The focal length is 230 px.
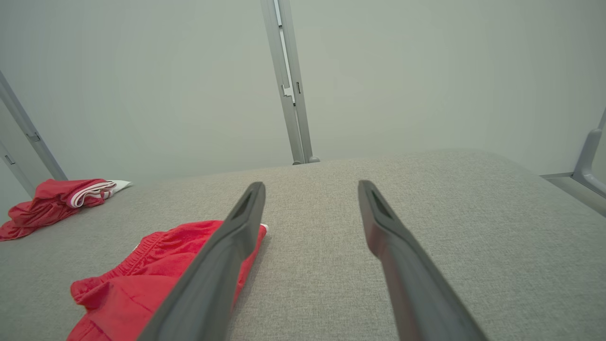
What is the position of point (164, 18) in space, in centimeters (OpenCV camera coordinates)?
(-40.7, -45.2, 67.1)

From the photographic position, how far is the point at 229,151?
855mm

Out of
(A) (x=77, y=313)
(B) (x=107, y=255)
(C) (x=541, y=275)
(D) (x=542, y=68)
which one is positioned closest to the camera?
(C) (x=541, y=275)

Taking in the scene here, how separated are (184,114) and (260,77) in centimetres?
30.2

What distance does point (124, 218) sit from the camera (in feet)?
1.347

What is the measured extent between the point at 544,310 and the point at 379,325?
0.141 m

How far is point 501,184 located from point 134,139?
42.04 inches

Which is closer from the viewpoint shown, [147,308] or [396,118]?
[147,308]

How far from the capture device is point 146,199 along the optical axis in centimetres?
47.0

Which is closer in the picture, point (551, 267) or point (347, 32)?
point (551, 267)

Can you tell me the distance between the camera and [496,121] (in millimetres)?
749

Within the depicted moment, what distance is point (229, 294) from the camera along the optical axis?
70mm

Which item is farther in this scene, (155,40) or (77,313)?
(155,40)

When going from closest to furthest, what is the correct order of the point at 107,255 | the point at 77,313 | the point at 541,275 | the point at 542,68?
1. the point at 541,275
2. the point at 77,313
3. the point at 107,255
4. the point at 542,68

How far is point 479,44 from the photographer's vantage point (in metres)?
0.654

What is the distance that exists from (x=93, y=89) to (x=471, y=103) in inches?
50.06

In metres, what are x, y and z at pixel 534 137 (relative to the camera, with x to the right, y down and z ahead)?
(0.798, -0.113, 0.760)

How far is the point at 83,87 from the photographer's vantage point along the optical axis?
77.5 centimetres

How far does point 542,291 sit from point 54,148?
1.413 metres

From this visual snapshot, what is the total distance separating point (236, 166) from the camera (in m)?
0.882

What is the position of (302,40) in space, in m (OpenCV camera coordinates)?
(0.002, -0.387, 0.690)

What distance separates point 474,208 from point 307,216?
0.223 m

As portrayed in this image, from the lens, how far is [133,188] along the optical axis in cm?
55.4
